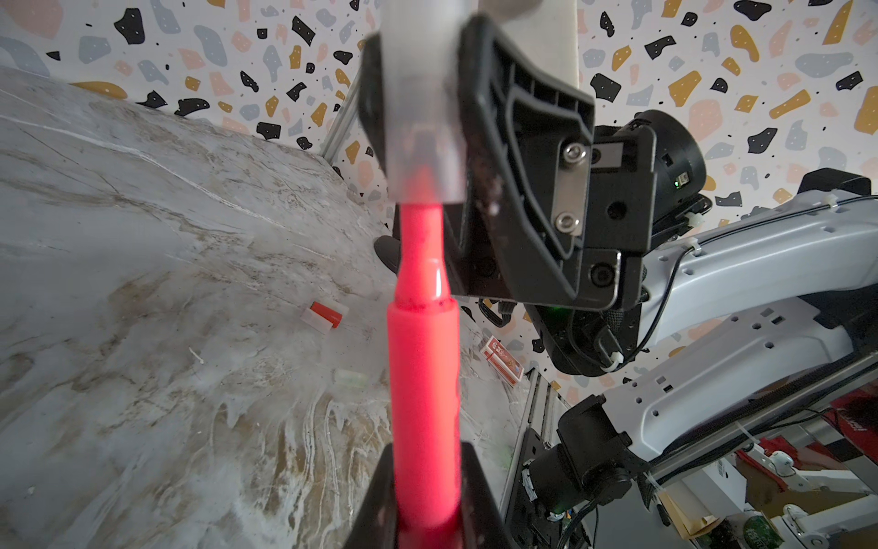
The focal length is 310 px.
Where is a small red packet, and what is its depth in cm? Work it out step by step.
Pixel: (500, 359)
Edges: (483, 340), (519, 380)
Size in pixels = √((519 − 483)² + (380 − 340)²) = 54 px
Physical size ≈ 9.6 cm
Distance from the camera = focal length × physical size ÷ size in pixels = 310 × 9.6 ÷ 54 = 55.1 cm
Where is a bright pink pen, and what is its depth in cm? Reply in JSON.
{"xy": [422, 380], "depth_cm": 6.0}
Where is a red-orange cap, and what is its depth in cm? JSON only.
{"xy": [326, 314], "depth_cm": 37.7}
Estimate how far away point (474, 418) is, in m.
0.45
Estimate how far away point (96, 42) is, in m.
0.41
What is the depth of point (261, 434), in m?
0.25
